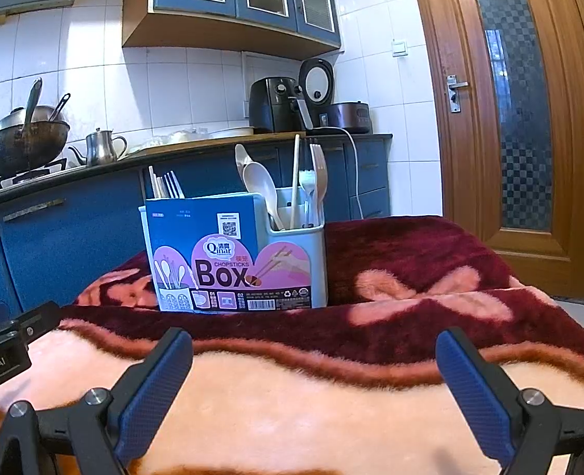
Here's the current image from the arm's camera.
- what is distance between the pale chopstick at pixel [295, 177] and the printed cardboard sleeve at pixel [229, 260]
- 11cm
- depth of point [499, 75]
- 104cm
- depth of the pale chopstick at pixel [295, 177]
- 32cm
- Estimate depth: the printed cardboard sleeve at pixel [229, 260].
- 29cm
